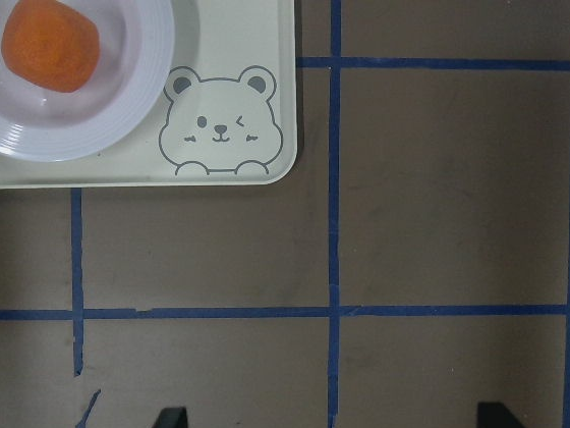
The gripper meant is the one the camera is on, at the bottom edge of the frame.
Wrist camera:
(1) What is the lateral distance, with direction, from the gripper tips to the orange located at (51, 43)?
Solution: left by 21.5 cm
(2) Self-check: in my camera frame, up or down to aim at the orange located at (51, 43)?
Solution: up
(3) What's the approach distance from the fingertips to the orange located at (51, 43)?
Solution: 25.6 cm
